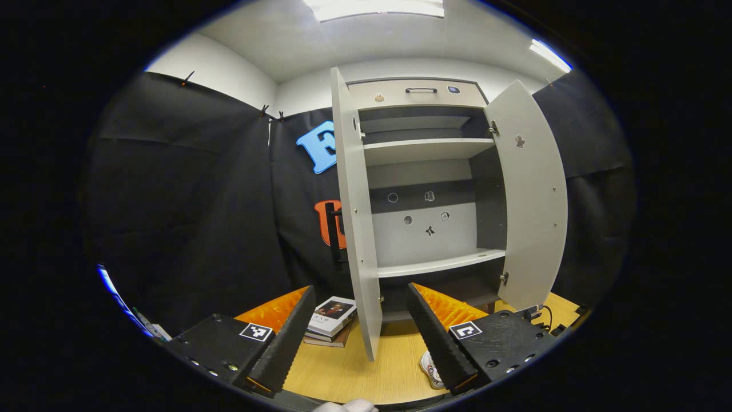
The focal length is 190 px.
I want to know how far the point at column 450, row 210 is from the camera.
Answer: 754 mm
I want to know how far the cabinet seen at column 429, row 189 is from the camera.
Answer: 759 mm
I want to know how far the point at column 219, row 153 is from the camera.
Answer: 653 mm
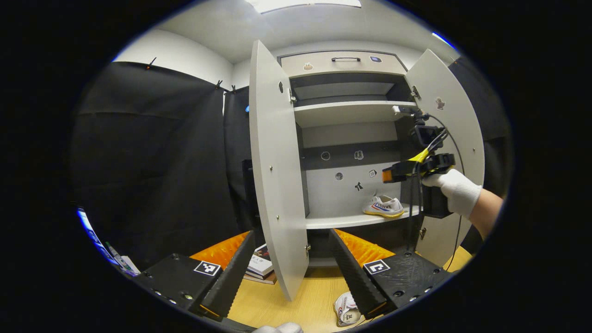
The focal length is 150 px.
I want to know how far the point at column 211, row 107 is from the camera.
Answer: 850 mm
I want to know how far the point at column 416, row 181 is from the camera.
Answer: 459 mm
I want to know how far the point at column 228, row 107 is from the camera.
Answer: 986 mm
